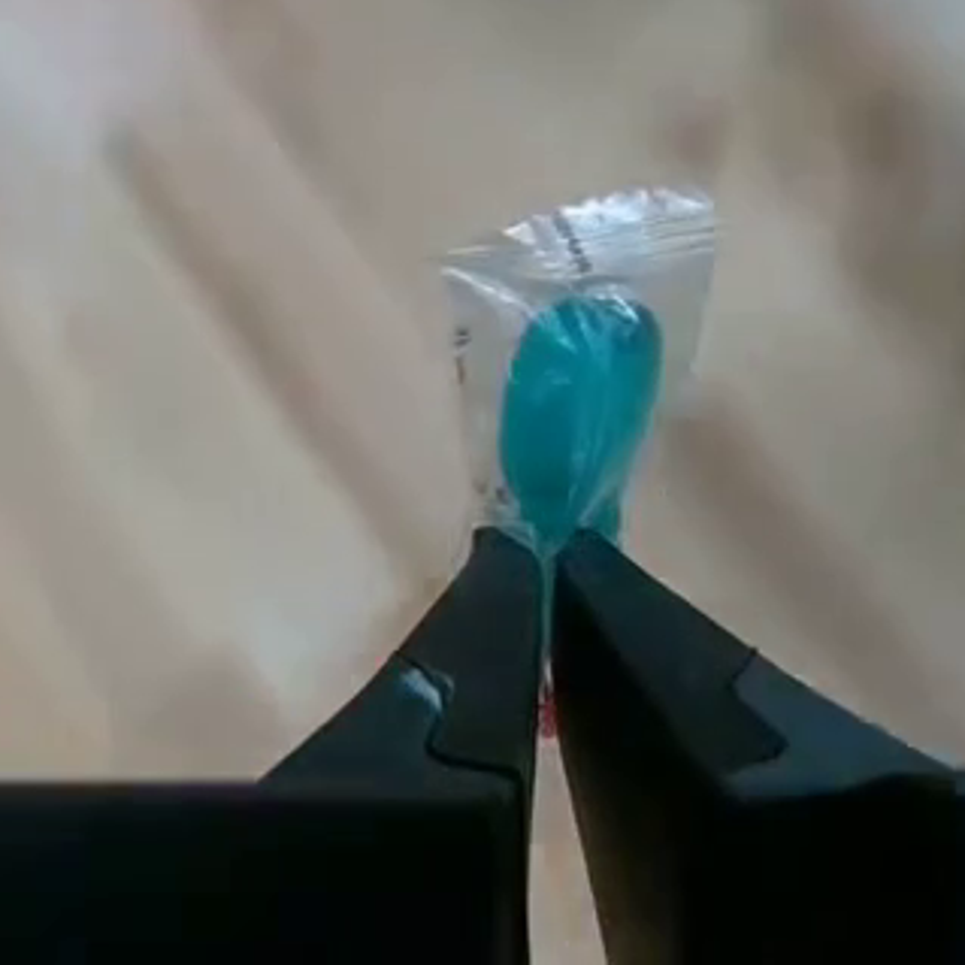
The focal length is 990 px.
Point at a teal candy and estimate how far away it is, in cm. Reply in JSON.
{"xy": [582, 379], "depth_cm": 10.8}
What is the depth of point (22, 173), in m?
0.27
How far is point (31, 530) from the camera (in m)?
0.25
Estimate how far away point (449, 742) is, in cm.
6.1
